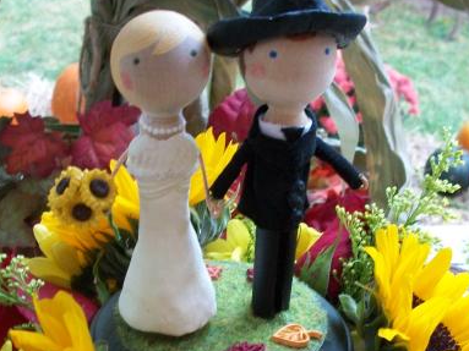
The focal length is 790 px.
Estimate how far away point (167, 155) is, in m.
0.285
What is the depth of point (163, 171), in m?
0.285
